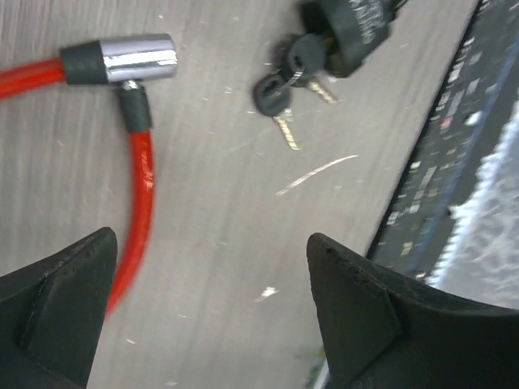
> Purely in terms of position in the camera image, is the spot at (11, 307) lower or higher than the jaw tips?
Lower
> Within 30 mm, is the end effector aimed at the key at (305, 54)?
No
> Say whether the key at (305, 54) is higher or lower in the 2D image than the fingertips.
Higher
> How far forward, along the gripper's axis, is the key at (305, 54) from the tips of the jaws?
Roughly 136 mm
